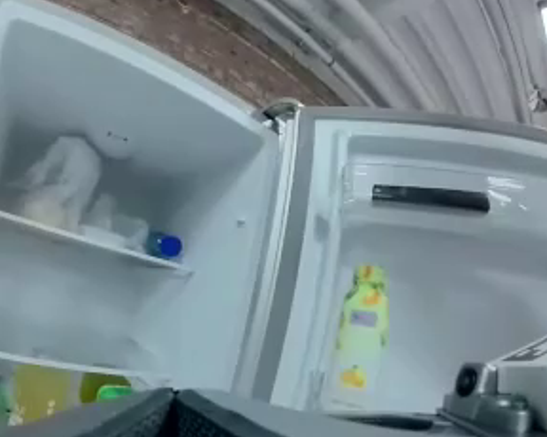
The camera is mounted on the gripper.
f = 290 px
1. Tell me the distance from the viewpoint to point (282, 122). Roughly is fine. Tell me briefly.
Approximately 48 centimeters.
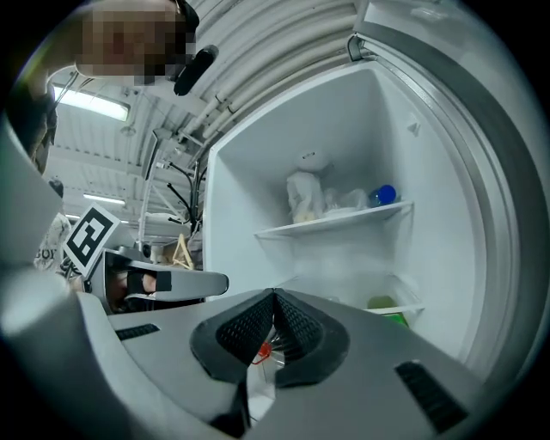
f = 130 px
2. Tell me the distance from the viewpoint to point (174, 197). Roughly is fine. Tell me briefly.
Approximately 130 centimeters.
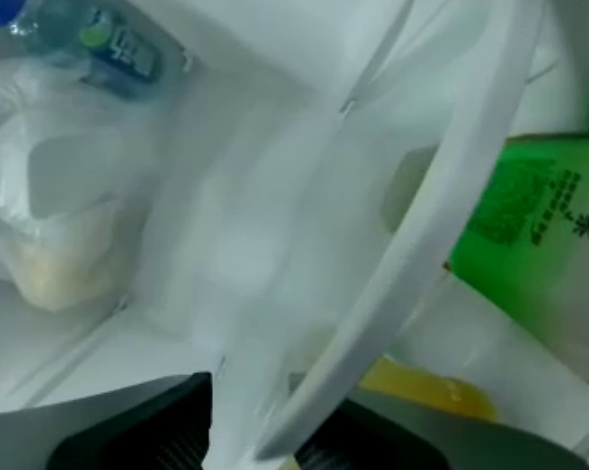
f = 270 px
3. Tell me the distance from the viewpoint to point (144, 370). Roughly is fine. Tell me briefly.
Approximately 31 centimeters.
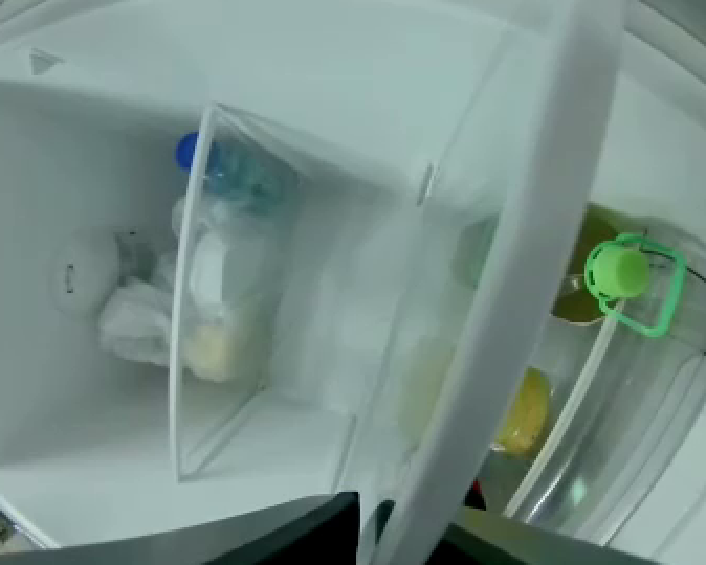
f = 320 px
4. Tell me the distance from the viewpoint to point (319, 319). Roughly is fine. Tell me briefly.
Approximately 55 centimeters.
